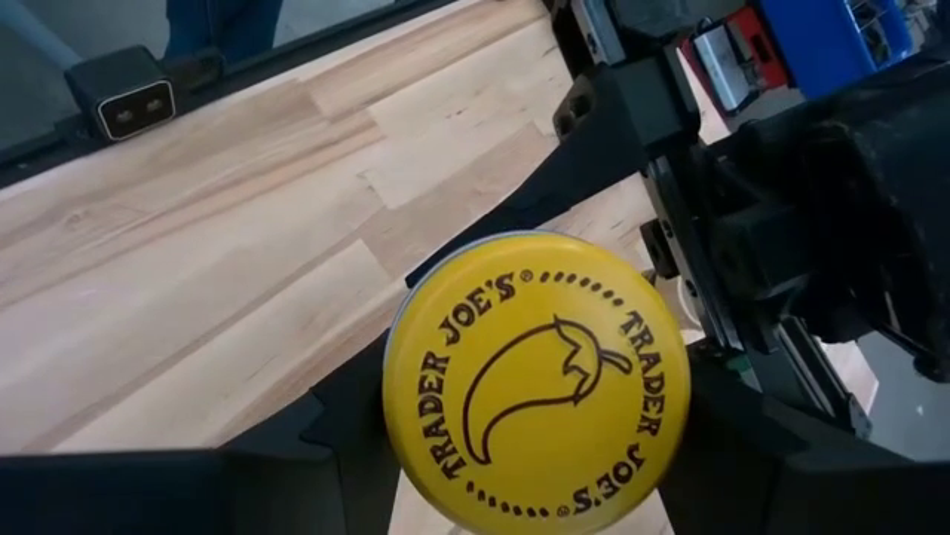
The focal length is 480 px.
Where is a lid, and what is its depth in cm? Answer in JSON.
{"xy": [536, 373], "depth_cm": 7.2}
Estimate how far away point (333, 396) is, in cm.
7.3
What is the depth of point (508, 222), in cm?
13.7
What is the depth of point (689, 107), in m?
0.124
